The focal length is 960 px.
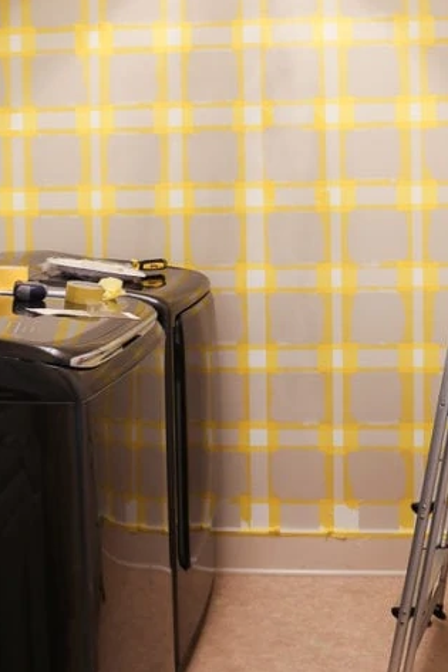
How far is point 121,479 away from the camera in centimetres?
190

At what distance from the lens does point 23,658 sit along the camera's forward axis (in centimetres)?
173

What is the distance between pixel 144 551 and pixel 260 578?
1269 mm

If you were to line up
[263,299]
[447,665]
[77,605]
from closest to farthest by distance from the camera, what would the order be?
[77,605] < [447,665] < [263,299]

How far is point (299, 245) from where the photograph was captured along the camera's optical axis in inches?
124

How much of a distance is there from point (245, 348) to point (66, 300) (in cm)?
114

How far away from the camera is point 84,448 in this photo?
5.53 feet

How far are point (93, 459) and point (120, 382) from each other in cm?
20

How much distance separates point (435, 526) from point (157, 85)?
5.35ft

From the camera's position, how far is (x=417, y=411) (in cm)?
319

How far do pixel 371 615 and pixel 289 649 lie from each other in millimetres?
319

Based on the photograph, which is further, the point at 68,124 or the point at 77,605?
the point at 68,124

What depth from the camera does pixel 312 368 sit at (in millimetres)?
3209

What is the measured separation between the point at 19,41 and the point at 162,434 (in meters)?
1.58

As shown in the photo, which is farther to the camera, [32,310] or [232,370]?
[232,370]

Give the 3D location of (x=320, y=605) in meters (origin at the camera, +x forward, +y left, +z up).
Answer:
(3.09, -0.30, -0.82)

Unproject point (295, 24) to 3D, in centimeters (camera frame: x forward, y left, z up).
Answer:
(303, -23, 102)

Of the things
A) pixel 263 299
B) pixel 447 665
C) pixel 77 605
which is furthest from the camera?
pixel 263 299

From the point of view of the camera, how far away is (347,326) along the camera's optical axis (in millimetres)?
3167

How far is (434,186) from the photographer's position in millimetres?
3064

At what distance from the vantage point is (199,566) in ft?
9.46

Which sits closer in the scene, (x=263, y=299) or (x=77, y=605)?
(x=77, y=605)

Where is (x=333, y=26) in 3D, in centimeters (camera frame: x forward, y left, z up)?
(302, -36, 101)
